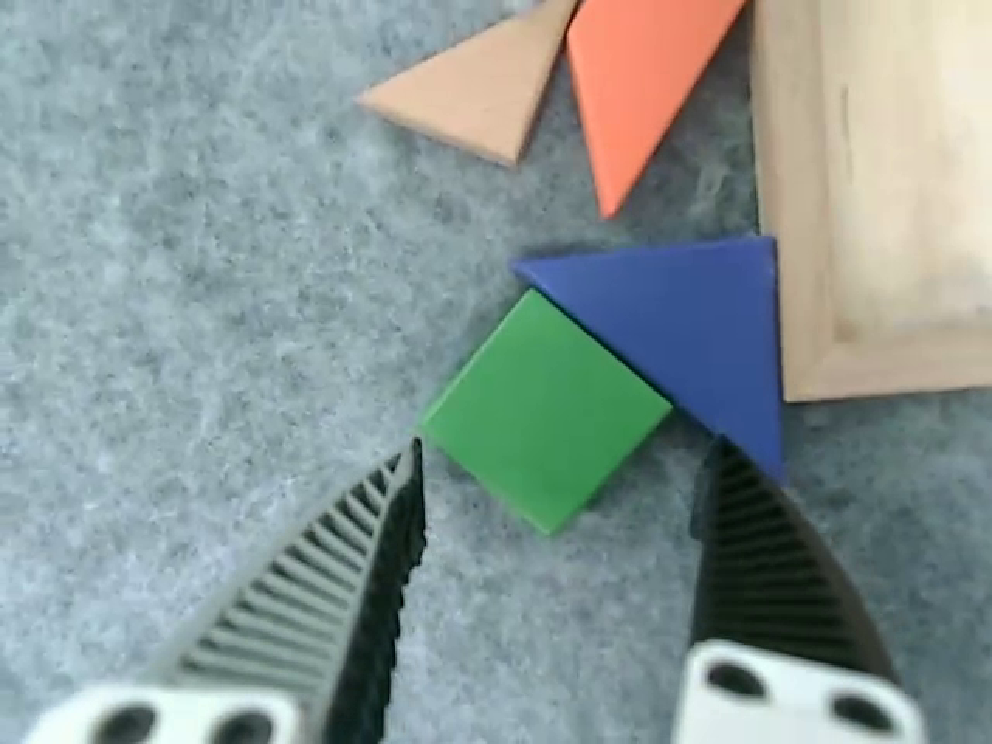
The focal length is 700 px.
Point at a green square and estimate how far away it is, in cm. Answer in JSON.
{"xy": [543, 409], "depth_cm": 13.5}
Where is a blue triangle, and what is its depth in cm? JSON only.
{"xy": [690, 318], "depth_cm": 13.2}
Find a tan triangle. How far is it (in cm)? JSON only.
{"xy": [473, 86], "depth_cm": 13.3}
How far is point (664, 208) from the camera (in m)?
0.14
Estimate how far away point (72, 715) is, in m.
0.07
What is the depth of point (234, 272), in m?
0.15
